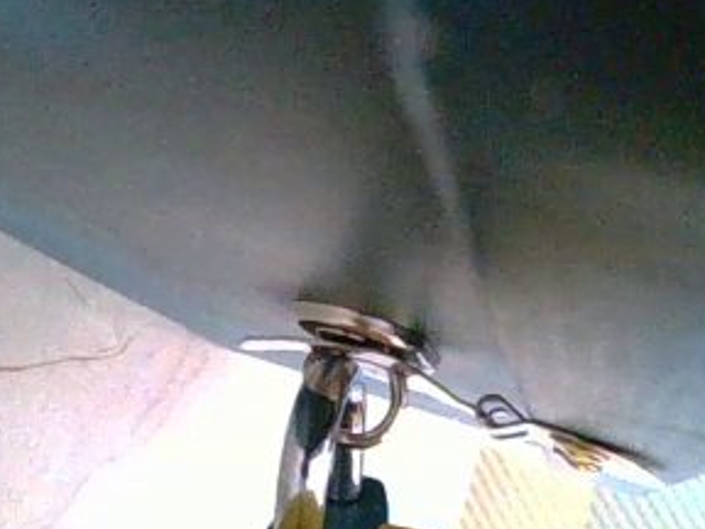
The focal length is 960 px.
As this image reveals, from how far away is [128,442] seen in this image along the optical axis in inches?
5.78

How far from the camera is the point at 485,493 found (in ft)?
2.266

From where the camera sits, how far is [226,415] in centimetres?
18.3

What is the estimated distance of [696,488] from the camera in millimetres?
665

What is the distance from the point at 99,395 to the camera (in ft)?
0.438

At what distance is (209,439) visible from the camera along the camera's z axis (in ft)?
0.584

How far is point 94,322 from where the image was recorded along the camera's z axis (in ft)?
0.417

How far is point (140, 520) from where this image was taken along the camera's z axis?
0.520 feet
